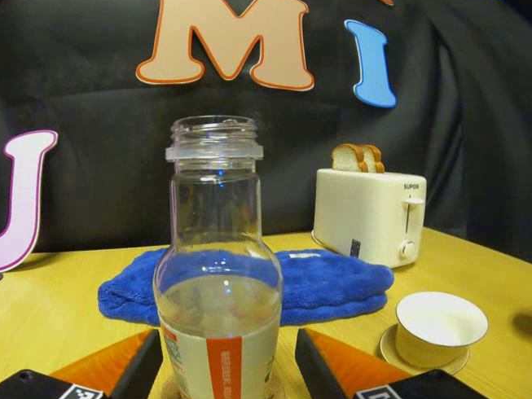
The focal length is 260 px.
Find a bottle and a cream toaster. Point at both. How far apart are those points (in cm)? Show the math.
Bottle: pixel (219, 274), depth: about 9.3 cm
Cream toaster: pixel (367, 225), depth: about 32.9 cm
Difference across the image: about 19.5 cm
Depth difference = 32.9 - 9.3 = 23.6 cm
Distance = sqrt(difference across the image^2 + depth difference^2) = sqrt(19.5^2 + 23.6^2) = 30.6 cm
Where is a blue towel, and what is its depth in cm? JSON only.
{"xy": [335, 285], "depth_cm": 25.5}
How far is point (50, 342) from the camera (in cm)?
19.2
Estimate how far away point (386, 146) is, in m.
0.534
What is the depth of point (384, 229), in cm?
31.6
